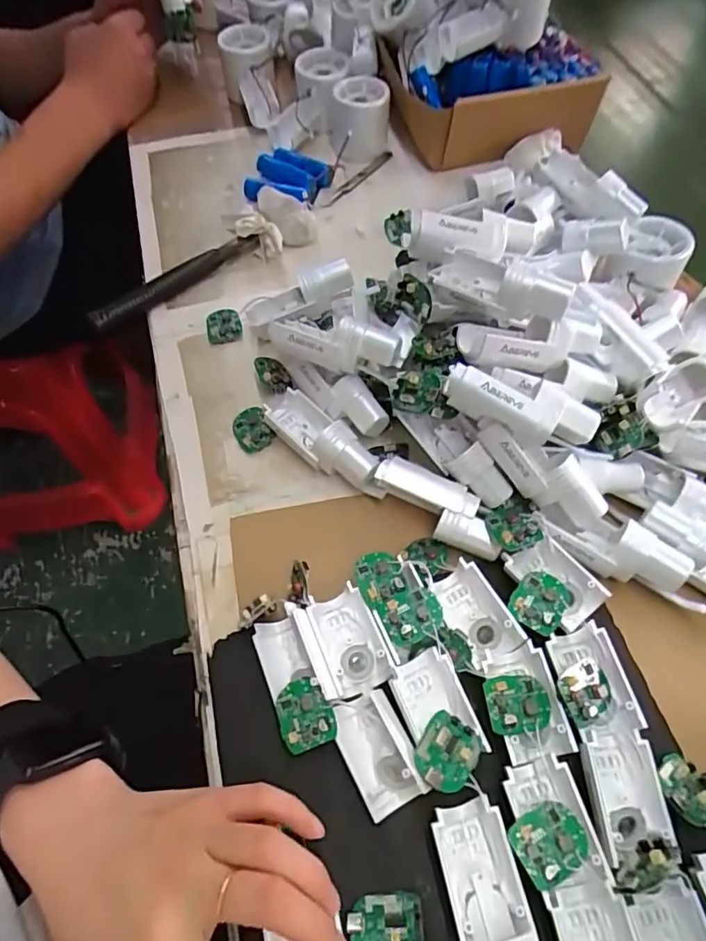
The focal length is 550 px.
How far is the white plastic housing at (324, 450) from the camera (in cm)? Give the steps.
Endpoints: (275, 397), (383, 497)
Physical size ≈ 10.5 cm
Apparent size = √((383 - 275)² + (497 - 397)²) = 147 px
Distance from the camera = focal length × physical size / apparent size = 550 × 10.5 / 147 = 39.3 cm
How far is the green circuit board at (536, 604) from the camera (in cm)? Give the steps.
Endpoints: (556, 577), (524, 627)
Physical size ≈ 3.5 cm
Apparent size = √((556 - 524)² + (627 - 577)²) = 59 px
Distance from the camera = focal length × physical size / apparent size = 550 × 3.5 / 59 = 32.6 cm
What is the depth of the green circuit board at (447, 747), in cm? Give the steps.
Endpoints: (463, 723), (432, 789)
Physical size ≈ 3.6 cm
Apparent size = √((463 - 432)² + (789 - 723)²) = 73 px
Distance from the camera = focal length × physical size / apparent size = 550 × 3.6 / 73 = 27.1 cm
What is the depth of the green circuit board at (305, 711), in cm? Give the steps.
Endpoints: (289, 681), (318, 748)
Physical size ≈ 3.8 cm
Apparent size = √((318 - 289)² + (748 - 681)²) = 73 px
Distance from the camera = focal length × physical size / apparent size = 550 × 3.8 / 73 = 28.6 cm
